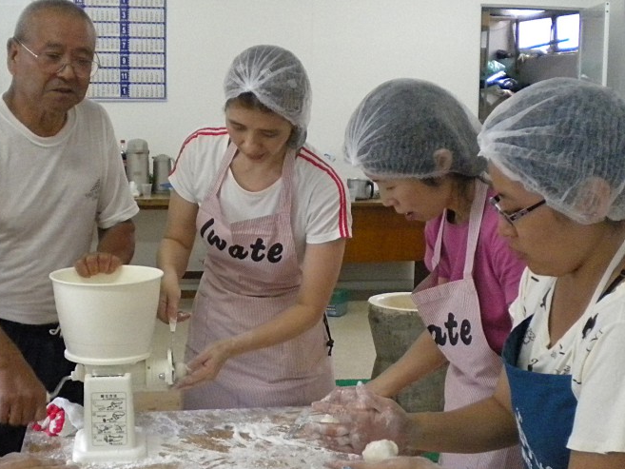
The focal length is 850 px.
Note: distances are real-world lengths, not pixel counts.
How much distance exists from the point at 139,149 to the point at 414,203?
487cm

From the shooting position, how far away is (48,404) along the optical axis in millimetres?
2003

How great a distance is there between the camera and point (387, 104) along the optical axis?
6.26ft

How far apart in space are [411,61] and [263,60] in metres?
5.23

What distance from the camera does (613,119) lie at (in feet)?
4.31

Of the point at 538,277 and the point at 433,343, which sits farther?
the point at 433,343

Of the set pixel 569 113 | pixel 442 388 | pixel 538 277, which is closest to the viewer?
pixel 569 113

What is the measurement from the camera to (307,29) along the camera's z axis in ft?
23.0

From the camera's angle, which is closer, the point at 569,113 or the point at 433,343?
the point at 569,113

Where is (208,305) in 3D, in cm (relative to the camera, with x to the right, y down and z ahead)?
(-30, 21, 244)

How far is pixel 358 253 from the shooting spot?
21.8 feet

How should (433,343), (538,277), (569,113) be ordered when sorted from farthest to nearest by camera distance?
(433,343)
(538,277)
(569,113)

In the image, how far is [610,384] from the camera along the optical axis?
1.17 m

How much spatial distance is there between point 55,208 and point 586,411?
157 centimetres

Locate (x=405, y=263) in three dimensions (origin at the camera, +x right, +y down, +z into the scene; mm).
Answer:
(818, 262, 7478)

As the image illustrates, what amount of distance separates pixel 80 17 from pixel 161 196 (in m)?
4.35

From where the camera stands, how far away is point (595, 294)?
1.33m

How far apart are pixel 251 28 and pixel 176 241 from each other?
15.6ft

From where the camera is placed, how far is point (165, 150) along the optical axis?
22.9ft

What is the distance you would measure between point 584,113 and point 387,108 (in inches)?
25.3

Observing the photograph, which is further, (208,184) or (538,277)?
(208,184)

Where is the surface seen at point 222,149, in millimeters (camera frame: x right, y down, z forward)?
(-255, -238, 2389)

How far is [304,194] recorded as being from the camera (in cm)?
233
